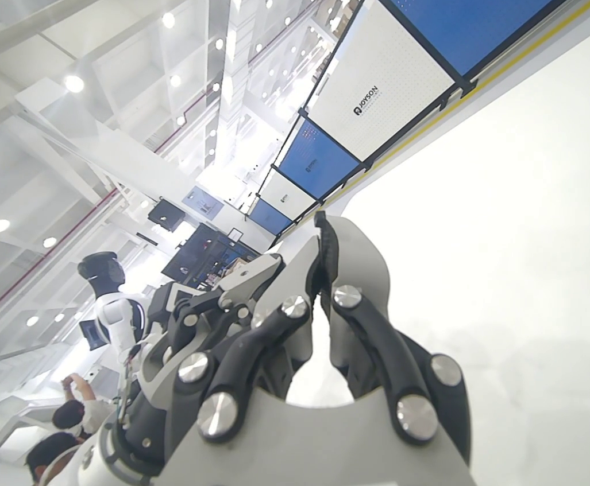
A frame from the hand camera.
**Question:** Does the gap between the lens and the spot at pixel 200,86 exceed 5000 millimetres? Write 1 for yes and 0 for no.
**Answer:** 1

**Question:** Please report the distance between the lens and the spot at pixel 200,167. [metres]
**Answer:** 8.236 metres

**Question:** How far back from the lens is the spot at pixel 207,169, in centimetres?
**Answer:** 823.1 centimetres

